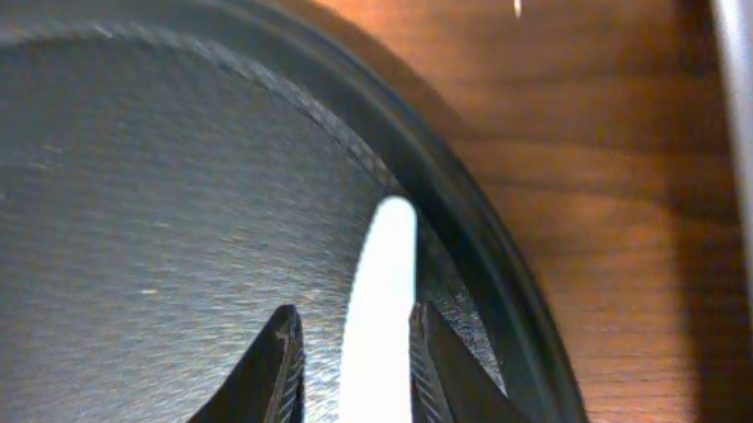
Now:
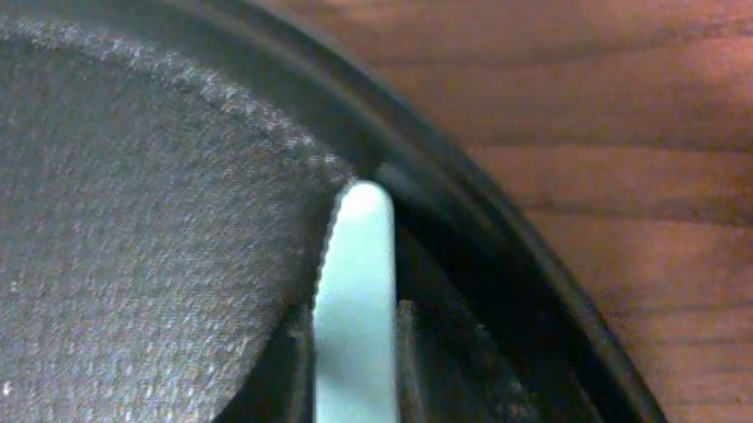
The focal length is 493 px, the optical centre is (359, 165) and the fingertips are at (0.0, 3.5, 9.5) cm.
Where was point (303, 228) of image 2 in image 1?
[364, 223]
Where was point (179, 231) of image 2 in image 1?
[284, 209]
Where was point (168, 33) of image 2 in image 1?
[291, 64]
